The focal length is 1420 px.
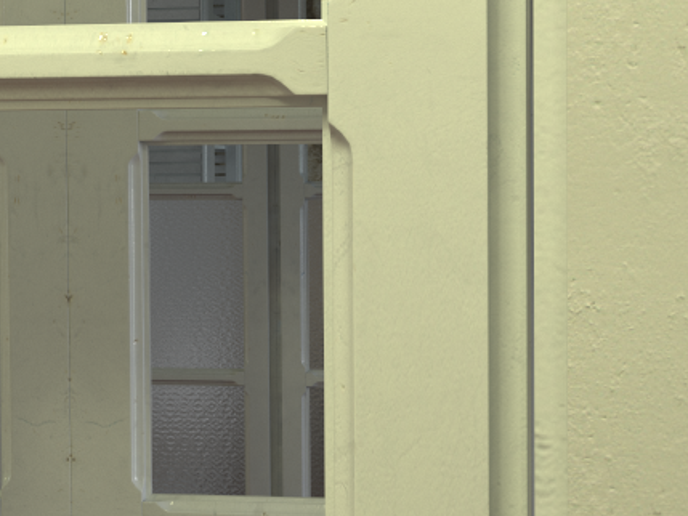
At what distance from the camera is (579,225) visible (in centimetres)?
63

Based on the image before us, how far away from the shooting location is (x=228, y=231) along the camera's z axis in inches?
123

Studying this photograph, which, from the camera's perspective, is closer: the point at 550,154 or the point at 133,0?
the point at 550,154

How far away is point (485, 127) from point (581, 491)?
0.17m

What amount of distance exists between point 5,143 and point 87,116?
100 millimetres

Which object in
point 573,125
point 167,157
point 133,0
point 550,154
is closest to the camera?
point 573,125

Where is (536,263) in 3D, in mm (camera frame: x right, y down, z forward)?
(91, 3, 673)

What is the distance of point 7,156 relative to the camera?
63.1 inches

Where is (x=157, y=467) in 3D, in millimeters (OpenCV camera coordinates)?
(-415, 466, 3187)

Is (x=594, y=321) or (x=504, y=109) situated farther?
(x=504, y=109)

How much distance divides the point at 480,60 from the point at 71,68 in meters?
0.20

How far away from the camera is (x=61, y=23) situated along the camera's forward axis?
1.58 m

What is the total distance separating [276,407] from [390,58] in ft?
8.25

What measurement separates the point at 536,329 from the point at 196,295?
2.51 meters

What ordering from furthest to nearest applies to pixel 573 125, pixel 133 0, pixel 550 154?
pixel 133 0 → pixel 550 154 → pixel 573 125

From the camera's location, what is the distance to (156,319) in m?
3.17

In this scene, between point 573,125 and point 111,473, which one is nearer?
point 573,125

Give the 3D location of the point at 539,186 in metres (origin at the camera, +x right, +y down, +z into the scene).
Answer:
(0.09, -0.03, 0.67)

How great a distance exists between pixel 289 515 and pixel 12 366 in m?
0.36

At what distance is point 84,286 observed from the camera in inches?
62.9

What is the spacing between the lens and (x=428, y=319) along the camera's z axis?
68 cm

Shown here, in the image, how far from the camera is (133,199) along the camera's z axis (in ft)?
5.22

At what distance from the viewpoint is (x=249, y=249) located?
10.2 feet
